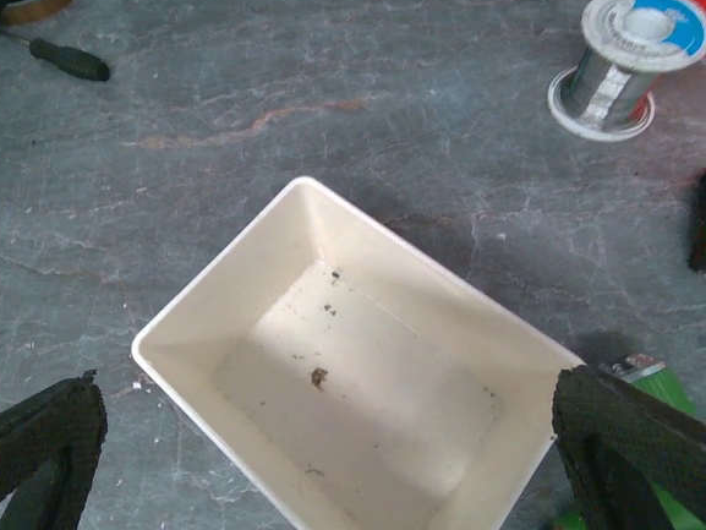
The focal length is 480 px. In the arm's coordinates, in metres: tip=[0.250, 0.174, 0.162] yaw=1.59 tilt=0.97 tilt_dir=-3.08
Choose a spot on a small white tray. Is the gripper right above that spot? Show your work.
Small white tray: at (421, 432)
Going straight down, the gripper lands at: (341, 452)
Offset right in the picture ≈ 0.039 m
Offset up in the picture ≈ 0.009 m
Picture right, in the arm's axes = (cos(yaw), sin(yaw)) = (cos(1.59), sin(1.59)) = (-0.019, 1.000)
Picture up, in the arm's axes = (-sin(yaw), cos(yaw)) = (-1.000, -0.019)
Move = offset right × picture right + offset up × picture up = 0.039 × (-0.019, 1.000) + 0.009 × (-1.000, -0.019) = (-0.010, 0.039) m
New position = tip + move = (0.250, 0.174) + (-0.010, 0.039) = (0.240, 0.213) m
Distance to move = √((-0.010)² + 0.039²) = 0.040 m
Lined up (within 0.02 m)? 0.040 ≥ 0.02, so no
